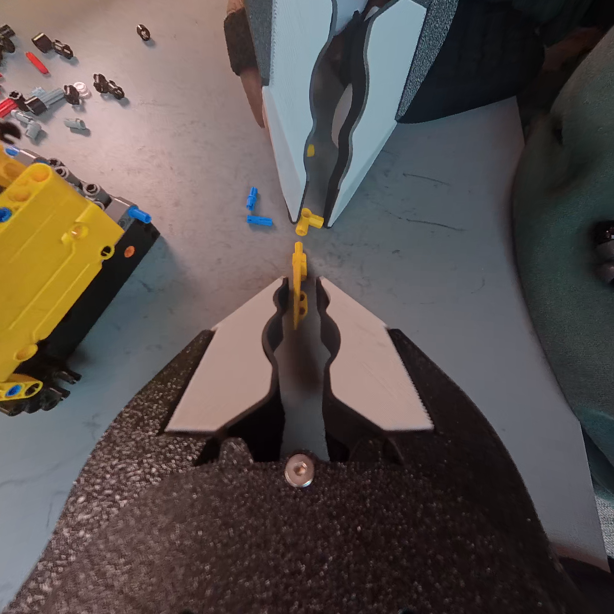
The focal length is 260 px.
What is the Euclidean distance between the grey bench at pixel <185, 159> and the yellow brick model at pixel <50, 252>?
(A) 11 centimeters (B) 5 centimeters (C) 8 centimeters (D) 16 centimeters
(A)
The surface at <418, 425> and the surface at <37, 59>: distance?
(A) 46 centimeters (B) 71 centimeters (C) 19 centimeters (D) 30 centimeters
(D)
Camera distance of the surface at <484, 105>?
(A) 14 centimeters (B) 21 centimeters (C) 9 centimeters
(B)
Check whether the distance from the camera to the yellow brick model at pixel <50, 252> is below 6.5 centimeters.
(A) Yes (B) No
(B)
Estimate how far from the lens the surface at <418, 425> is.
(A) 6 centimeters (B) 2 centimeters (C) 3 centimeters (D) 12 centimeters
(A)
